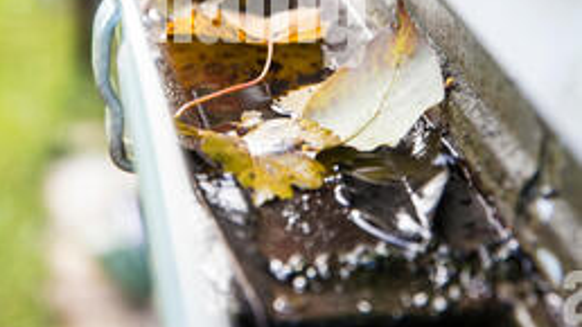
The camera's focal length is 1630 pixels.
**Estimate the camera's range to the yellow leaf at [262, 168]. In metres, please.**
about 0.504m

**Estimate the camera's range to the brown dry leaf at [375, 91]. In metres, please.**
about 0.526m

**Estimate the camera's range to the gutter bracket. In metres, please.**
about 0.547m

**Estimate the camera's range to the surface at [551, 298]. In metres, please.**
about 0.465m

